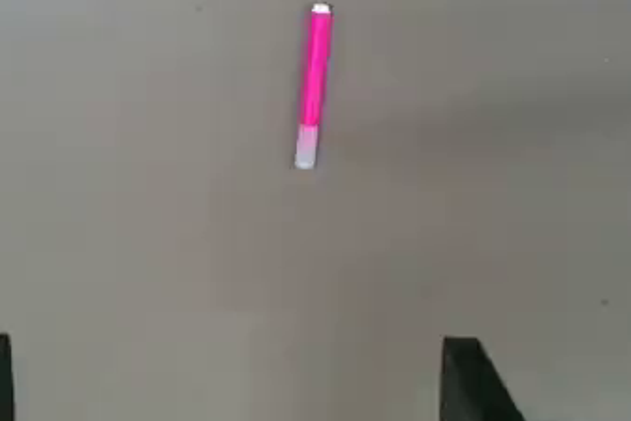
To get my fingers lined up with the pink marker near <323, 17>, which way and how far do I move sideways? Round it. right 4 centimetres
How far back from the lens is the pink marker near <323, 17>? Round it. 57 centimetres
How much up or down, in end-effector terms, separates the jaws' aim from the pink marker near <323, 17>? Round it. up 7 centimetres
